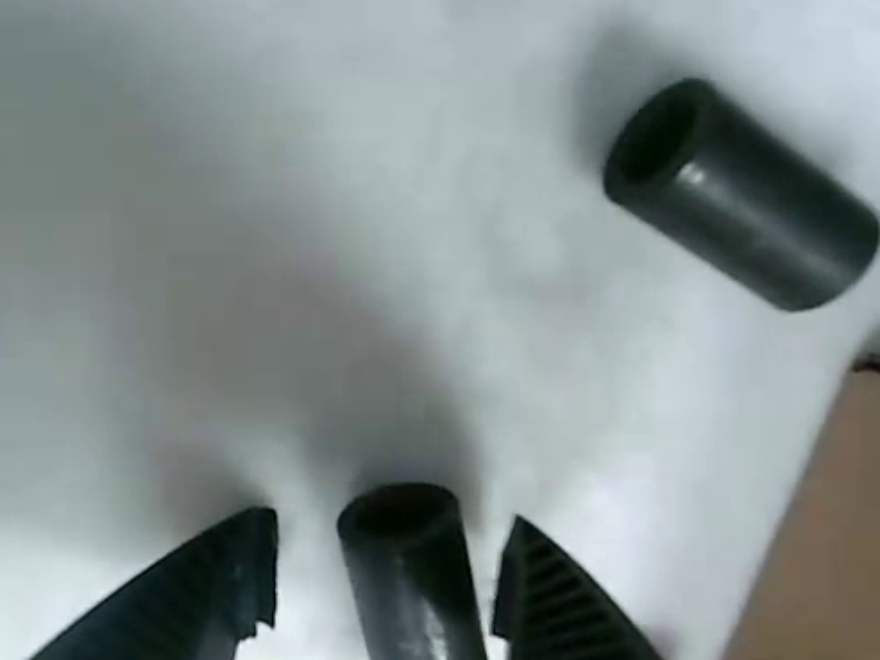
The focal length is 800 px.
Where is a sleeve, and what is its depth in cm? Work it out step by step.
Location: (417, 612)
Endpoints: (359, 623), (476, 598)
Size in pixels = sqrt((476 - 359)^2 + (623 - 598)^2) = 120 px
True size: about 1.7 cm
Depth = focal length * true size / size in pixels = 800 * 1.7 / 120 = 11.3 cm
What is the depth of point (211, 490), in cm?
11.4
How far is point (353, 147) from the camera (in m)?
0.105
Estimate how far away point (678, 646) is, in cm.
14.7
